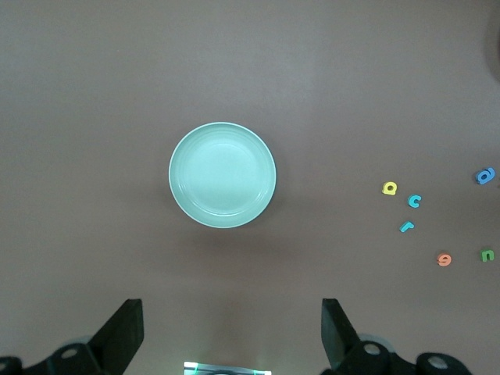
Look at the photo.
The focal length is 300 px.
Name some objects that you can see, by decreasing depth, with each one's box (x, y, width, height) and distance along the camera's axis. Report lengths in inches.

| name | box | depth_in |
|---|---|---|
| orange letter | [438, 253, 14, 13] | 24.3 |
| blue letter | [408, 195, 14, 14] | 23.3 |
| mint green plate | [169, 123, 107, 105] | 22.8 |
| blue letter | [476, 167, 19, 18] | 22.7 |

